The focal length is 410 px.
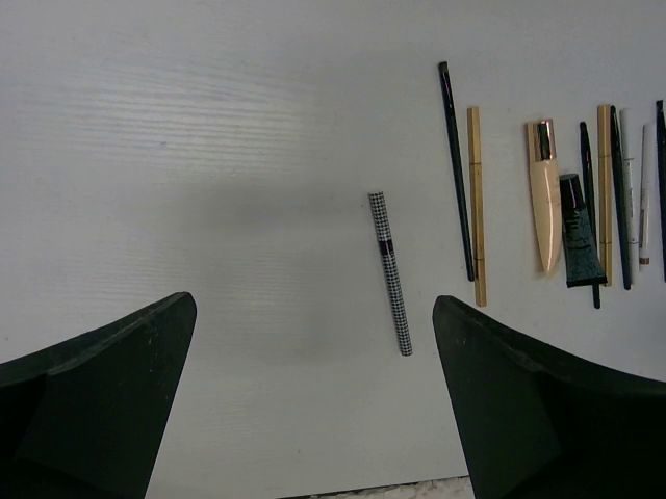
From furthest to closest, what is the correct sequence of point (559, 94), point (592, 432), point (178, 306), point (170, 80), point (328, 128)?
point (559, 94), point (328, 128), point (170, 80), point (178, 306), point (592, 432)

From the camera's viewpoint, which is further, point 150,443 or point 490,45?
point 490,45

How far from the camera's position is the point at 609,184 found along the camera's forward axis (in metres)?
0.329

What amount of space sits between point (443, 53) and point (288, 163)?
13.2cm

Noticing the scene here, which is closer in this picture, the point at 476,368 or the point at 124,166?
the point at 476,368

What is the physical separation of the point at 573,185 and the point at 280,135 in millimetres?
225

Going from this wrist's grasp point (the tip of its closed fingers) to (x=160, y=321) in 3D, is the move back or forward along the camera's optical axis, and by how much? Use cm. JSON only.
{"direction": "back", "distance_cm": 2.9}

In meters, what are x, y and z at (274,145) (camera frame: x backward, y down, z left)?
(-0.265, -0.073, 0.036)

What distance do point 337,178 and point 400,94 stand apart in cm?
7.2

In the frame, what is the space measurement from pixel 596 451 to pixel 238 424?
0.916 feet

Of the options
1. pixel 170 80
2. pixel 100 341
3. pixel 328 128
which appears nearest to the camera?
pixel 100 341

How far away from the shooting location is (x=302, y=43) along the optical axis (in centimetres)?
25.6

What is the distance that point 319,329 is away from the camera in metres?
0.299

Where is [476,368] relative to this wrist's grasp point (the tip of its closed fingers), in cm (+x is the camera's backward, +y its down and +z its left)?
(4.1, 1.3, -4.5)

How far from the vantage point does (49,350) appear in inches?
3.57

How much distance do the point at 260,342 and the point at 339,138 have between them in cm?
15.3

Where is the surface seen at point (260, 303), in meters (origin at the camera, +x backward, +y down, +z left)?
(-0.285, 0.033, 0.048)

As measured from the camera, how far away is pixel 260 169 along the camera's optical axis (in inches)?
10.48

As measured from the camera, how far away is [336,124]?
271 mm

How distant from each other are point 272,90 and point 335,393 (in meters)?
0.222

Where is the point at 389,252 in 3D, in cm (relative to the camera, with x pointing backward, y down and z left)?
(-29.4, -0.3, -4.4)

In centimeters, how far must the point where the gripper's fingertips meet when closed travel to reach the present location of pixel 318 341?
15.8

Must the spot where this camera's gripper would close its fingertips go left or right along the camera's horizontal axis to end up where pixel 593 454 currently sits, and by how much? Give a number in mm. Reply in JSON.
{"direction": "right", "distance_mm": 46}

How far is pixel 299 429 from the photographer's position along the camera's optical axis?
31.3 centimetres

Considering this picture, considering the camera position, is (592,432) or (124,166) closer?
(592,432)

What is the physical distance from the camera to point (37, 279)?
0.814 feet

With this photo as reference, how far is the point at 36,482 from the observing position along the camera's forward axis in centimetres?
7.3
